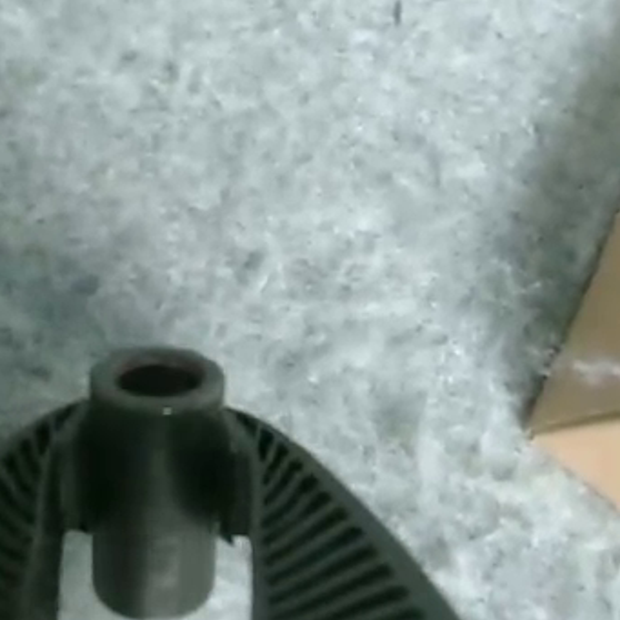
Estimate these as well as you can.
Q1. For a 0.4 inches opening, is the sleeve narrow enough? (Y/N)
A1. N

Q2. How long would the sleeve be if I held it up to a ruler?
A2. In the real world, the longest dimension of the sleeve is about 1.5 inches.

Q3. How far from the camera would you say the sleeve is?
A3. Looking through the camera, the sleeve is about 4.4 inches away.

